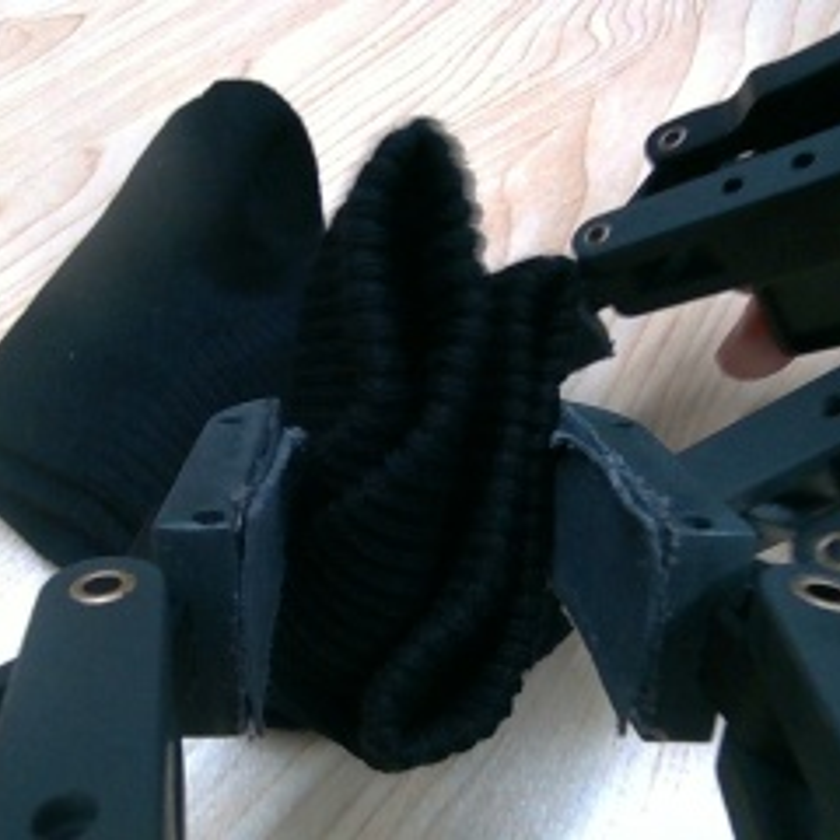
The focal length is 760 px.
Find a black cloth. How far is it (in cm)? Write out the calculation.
Position in the image: (148, 341)
Edge pixels: (14, 527), (310, 142)
Apparent size = sqrt((310 - 14)^2 + (527 - 142)^2) = 486 px
Actual size ≈ 10.1 cm
Depth = focal length * actual size / apparent size = 760 * 10.1 / 486 = 15.8 cm
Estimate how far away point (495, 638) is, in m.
0.10
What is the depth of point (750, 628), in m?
0.07
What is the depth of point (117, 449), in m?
0.14
